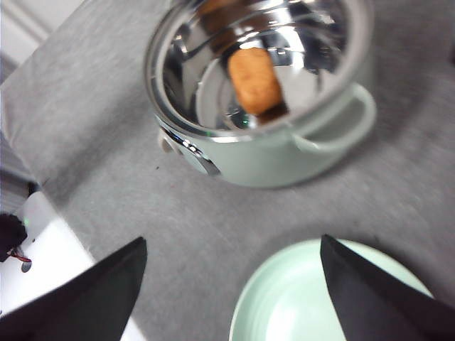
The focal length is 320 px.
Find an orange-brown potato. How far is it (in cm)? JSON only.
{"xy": [254, 78], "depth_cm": 34.5}
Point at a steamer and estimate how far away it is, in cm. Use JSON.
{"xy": [269, 142], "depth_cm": 27.6}
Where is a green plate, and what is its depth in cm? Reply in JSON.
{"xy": [295, 298], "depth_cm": 32.9}
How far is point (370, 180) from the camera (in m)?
0.358
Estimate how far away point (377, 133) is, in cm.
37.7
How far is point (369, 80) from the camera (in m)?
0.286
